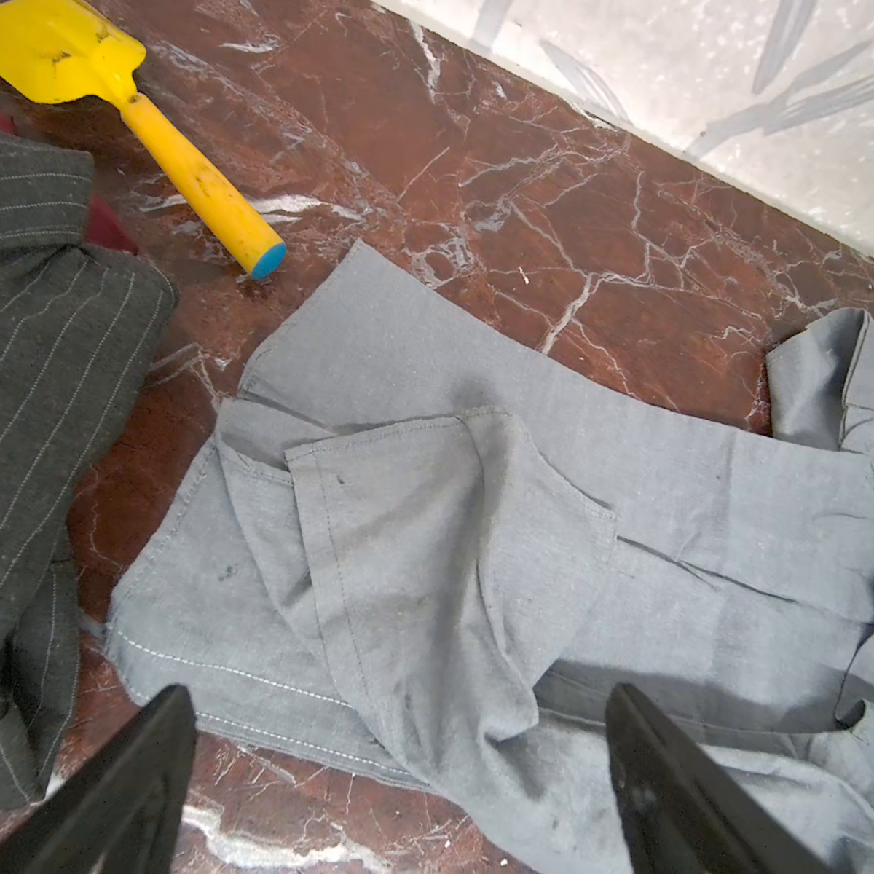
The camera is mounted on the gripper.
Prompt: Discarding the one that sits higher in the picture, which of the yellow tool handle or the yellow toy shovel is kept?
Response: The yellow tool handle.

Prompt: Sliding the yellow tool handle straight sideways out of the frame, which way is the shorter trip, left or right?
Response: Left.

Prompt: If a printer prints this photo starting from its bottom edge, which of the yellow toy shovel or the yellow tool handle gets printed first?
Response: The yellow tool handle.

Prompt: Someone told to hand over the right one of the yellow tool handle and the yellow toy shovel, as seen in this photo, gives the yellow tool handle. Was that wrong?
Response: No.

